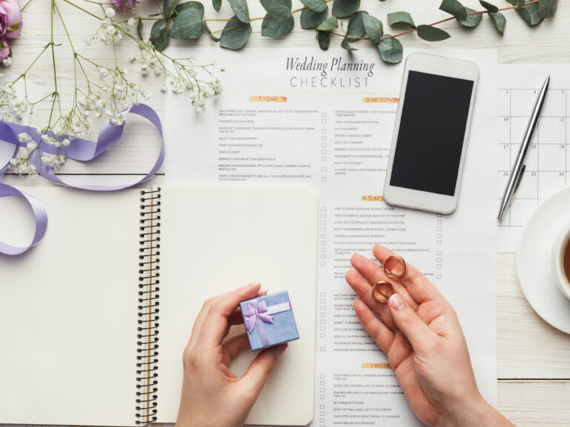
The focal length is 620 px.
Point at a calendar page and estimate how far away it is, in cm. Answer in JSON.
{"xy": [566, 134], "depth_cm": 54.9}
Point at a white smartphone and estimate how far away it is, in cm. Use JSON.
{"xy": [431, 133], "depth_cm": 54.4}
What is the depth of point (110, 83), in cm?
54.9
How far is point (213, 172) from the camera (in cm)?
55.2
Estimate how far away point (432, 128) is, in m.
0.54
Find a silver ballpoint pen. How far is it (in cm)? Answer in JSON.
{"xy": [523, 153], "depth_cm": 54.1}
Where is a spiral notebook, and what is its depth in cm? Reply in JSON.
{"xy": [137, 299], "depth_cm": 54.5}
